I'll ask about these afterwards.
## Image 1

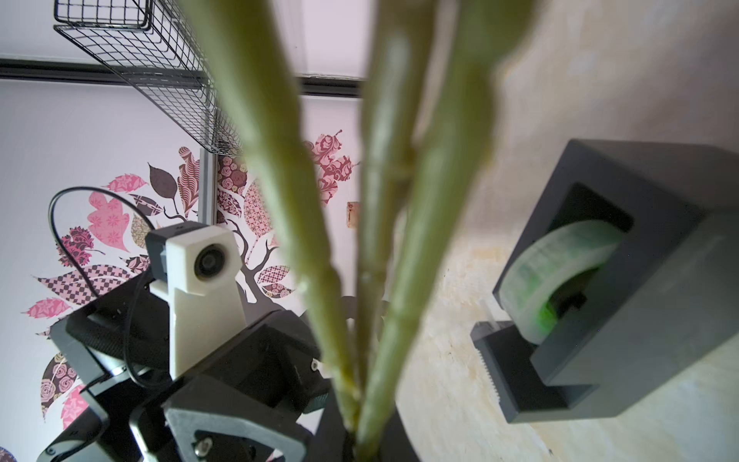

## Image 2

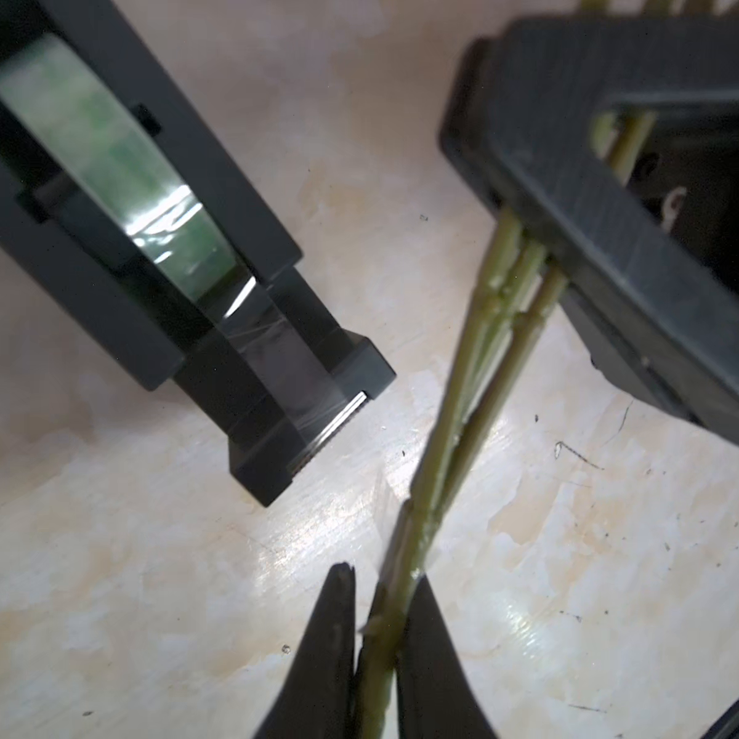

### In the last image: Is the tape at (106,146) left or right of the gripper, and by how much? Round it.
Left 4 centimetres

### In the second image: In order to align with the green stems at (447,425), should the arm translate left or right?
Right

